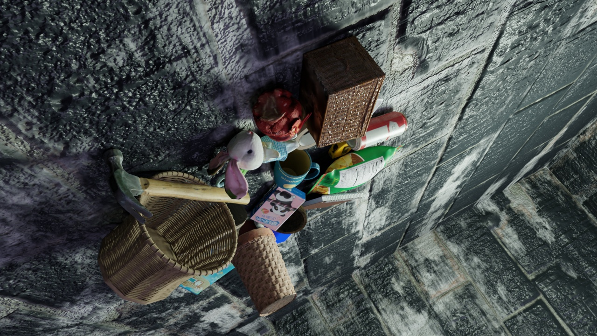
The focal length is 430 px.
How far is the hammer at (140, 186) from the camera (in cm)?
83.5
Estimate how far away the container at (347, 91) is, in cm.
84.0
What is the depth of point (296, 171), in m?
1.004
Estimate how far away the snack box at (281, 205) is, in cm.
119.1
